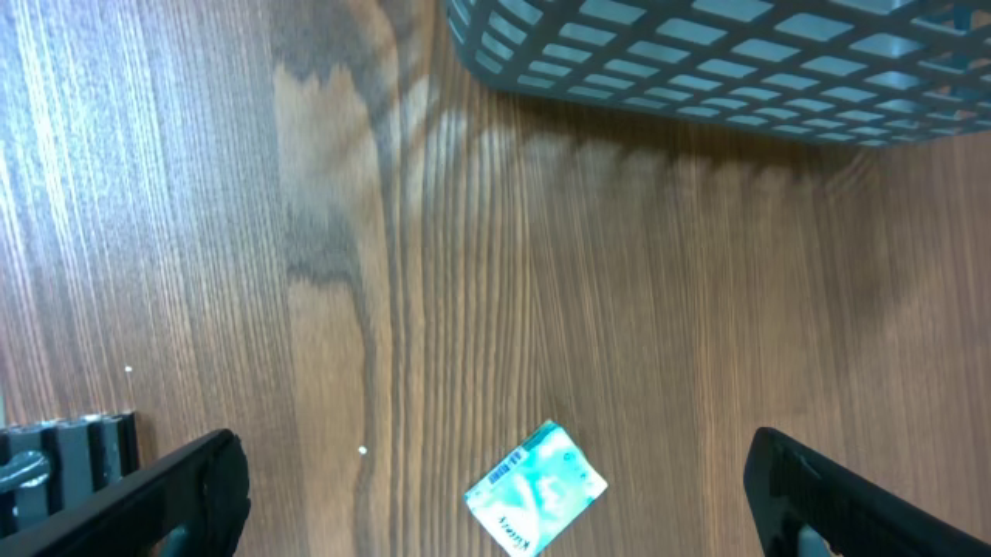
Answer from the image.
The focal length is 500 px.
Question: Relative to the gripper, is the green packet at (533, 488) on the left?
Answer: no

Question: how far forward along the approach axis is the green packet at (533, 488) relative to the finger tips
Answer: about 14.8 cm

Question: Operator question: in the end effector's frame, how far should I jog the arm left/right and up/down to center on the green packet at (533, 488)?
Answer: 2.3 cm to the right, 17.7 cm down

